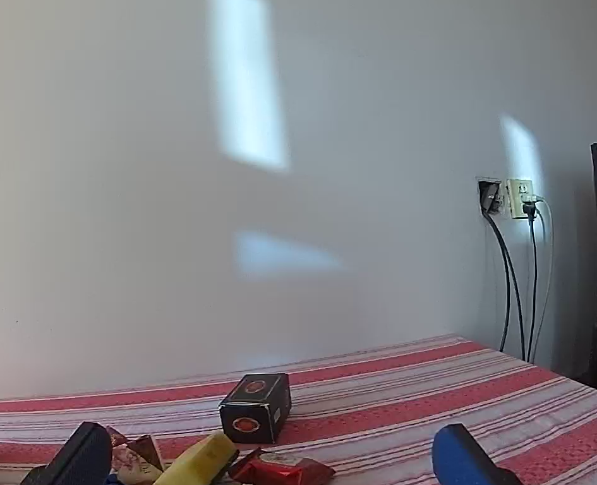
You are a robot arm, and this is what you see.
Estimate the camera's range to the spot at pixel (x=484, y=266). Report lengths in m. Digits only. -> 0.657
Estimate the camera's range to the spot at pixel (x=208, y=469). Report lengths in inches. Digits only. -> 9.8
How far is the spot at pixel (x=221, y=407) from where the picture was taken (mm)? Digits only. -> 362
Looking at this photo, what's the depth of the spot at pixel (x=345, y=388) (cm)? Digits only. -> 49.5
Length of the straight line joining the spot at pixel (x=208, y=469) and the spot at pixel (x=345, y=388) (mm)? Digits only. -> 280
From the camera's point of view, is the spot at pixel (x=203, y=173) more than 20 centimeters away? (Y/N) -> Y
